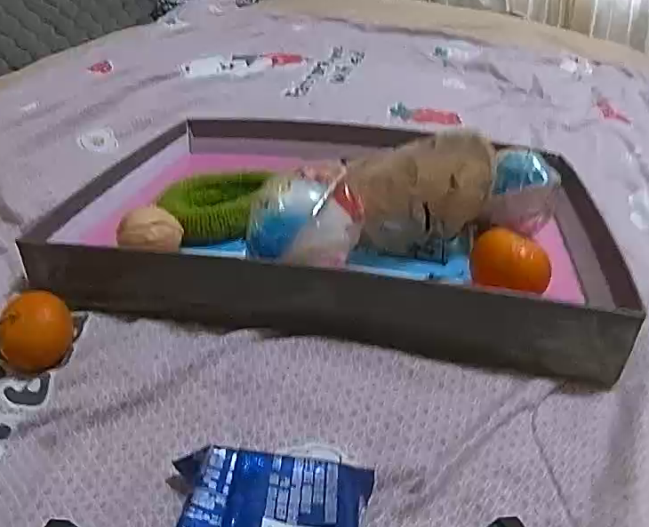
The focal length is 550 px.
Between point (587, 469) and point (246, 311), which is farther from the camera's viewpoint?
point (246, 311)

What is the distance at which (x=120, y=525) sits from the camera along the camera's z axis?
0.157 meters

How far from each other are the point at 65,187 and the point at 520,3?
2738mm

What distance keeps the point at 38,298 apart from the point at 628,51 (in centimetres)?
170.8

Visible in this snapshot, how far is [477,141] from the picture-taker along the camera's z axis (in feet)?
0.901

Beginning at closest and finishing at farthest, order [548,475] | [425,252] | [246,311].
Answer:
1. [548,475]
2. [246,311]
3. [425,252]

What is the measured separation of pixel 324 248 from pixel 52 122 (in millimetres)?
429

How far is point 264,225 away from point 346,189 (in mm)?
43

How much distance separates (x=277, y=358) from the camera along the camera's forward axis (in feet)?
0.739

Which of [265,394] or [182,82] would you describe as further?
[182,82]

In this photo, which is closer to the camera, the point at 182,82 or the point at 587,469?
the point at 587,469

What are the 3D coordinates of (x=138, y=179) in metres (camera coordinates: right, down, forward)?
(-0.131, -0.064, 0.374)

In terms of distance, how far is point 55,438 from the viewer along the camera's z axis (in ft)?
0.618

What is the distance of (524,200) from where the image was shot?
282 mm

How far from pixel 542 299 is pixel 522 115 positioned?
44.5 centimetres

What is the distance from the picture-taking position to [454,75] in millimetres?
699

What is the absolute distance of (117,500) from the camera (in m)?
0.166

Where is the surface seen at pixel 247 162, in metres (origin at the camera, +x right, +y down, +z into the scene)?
(-0.059, -0.081, 0.426)

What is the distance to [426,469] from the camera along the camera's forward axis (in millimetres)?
184

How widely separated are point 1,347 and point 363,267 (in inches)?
7.18

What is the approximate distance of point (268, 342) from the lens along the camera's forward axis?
0.765 feet

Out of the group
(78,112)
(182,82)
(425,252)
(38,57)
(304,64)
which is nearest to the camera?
(425,252)

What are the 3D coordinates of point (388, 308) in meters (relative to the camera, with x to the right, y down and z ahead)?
(0.027, 0.018, 0.226)
